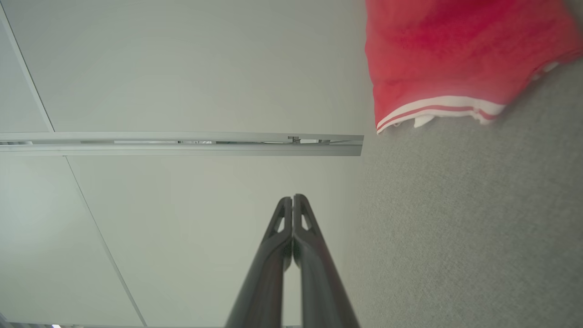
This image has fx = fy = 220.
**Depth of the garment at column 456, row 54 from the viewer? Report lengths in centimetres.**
about 15.6 cm

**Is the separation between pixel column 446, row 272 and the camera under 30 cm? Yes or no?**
yes

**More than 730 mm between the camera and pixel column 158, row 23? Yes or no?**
no

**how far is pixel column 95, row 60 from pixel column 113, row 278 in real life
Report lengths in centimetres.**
about 81.0 cm

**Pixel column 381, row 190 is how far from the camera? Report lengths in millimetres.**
about 316 mm

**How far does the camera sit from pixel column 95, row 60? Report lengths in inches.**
about 22.8 in

